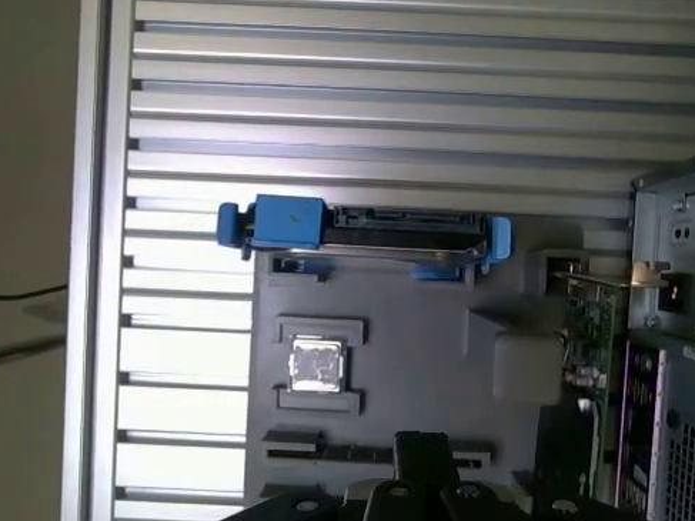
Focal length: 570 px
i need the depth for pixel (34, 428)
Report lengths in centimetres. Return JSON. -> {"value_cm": 122.5}
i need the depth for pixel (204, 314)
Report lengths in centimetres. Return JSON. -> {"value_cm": 38.5}
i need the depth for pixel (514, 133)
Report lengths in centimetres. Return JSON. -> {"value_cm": 37.4}
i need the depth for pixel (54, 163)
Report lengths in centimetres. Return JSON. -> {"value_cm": 124.4}
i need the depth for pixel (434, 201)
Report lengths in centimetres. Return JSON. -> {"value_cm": 37.7}
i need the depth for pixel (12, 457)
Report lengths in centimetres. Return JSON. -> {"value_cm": 122.8}
